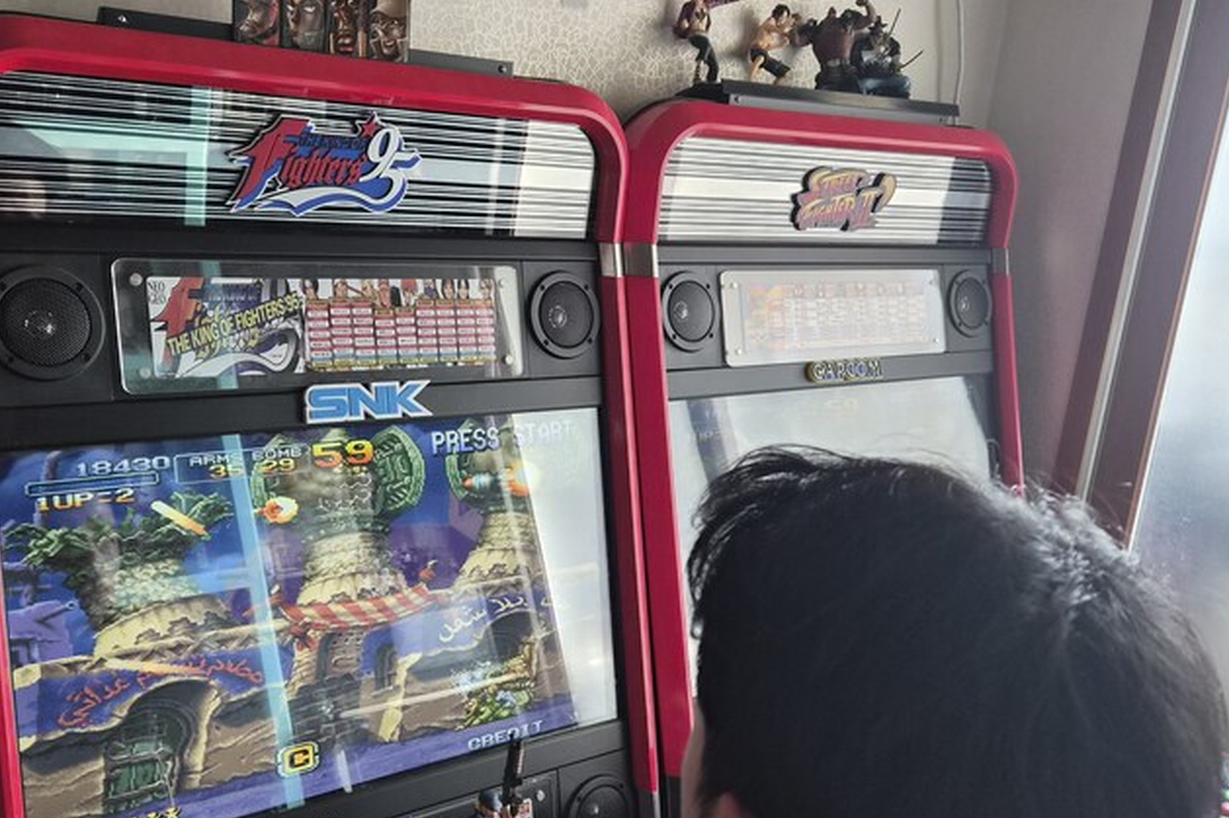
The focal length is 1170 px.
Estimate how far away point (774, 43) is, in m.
1.623
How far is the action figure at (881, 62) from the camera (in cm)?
178.4
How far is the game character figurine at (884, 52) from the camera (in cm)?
178.4
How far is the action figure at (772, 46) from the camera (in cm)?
165.5
